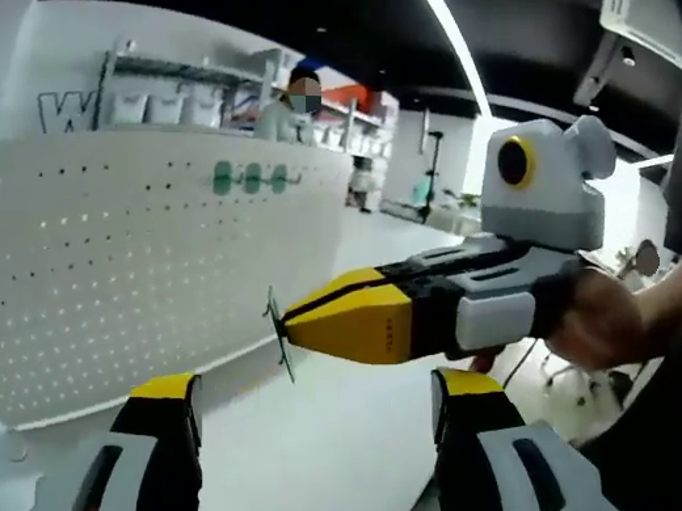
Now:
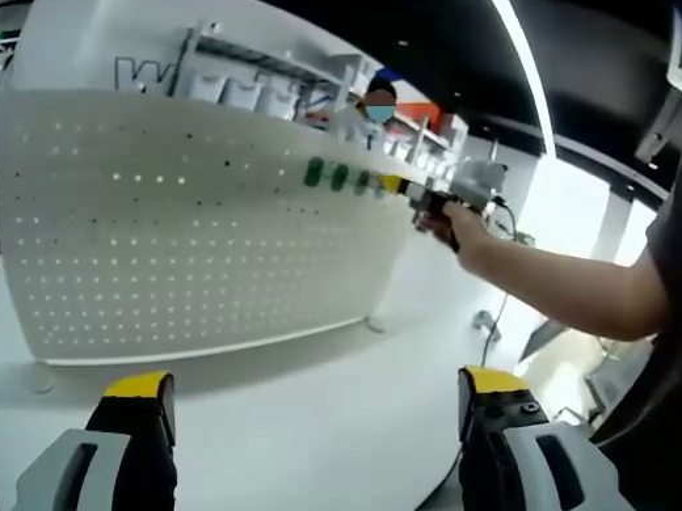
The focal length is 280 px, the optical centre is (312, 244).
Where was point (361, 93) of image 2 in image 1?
[283, 86]
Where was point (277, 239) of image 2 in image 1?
[213, 253]
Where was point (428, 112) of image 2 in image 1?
[355, 93]
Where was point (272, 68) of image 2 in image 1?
[192, 77]
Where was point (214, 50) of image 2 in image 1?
[133, 69]
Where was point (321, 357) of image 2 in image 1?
[288, 360]
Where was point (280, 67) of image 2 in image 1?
[200, 75]
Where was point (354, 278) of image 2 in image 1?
[303, 274]
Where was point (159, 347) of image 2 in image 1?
[124, 387]
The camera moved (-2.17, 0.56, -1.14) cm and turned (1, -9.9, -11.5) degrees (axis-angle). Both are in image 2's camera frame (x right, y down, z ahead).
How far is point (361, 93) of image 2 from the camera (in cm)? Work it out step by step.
Same point in image 1: (283, 86)
Lens distortion: too large to triangulate
Estimated depth ≈ 261.7 cm
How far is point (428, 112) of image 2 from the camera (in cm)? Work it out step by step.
Same point in image 1: (355, 93)
Lens distortion: too large to triangulate
Estimated depth ≈ 400.8 cm
